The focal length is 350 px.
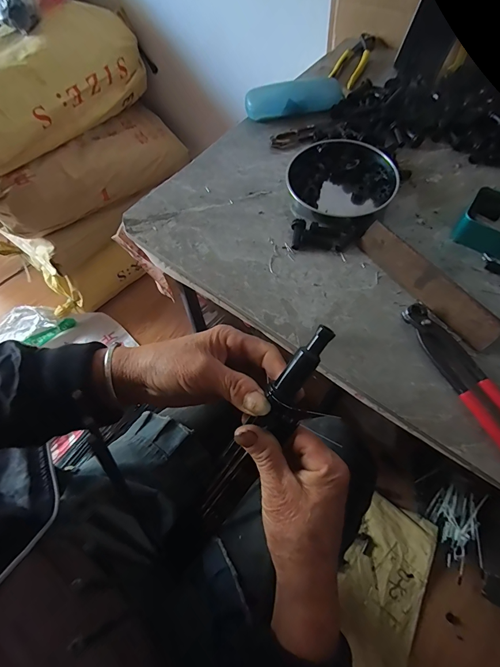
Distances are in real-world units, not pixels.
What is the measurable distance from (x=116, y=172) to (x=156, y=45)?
574mm

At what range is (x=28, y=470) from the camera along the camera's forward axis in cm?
37.4

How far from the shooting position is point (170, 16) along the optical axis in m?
1.193

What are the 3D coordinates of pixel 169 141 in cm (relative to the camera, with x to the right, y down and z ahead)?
(-27.5, -65.6, 118.6)

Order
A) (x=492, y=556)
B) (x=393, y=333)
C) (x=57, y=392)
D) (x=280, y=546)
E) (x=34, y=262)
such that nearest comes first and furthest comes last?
(x=280, y=546) < (x=57, y=392) < (x=393, y=333) < (x=492, y=556) < (x=34, y=262)

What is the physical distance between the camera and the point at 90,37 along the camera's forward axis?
37.08 inches

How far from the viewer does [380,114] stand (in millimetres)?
538

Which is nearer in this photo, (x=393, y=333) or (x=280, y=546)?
(x=280, y=546)

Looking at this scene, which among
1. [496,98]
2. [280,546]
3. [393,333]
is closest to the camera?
[280,546]

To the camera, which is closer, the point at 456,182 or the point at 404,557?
the point at 456,182

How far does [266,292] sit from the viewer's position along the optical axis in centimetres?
40.2

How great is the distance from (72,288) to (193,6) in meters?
1.054

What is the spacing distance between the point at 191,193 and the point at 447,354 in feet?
1.240

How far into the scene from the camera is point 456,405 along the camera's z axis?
0.339 meters

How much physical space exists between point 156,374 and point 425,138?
0.534 metres

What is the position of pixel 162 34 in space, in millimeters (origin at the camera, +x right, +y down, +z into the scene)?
(-309, -1051, 1215)

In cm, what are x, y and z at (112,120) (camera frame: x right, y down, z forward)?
(-44.1, -68.3, 111.0)

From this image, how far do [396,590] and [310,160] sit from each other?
41.84 inches

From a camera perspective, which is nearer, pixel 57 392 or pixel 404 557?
pixel 57 392

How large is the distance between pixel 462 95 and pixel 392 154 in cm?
18.6

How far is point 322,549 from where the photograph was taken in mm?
226

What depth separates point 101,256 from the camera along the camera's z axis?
120.1 centimetres

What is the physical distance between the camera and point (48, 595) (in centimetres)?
23.7
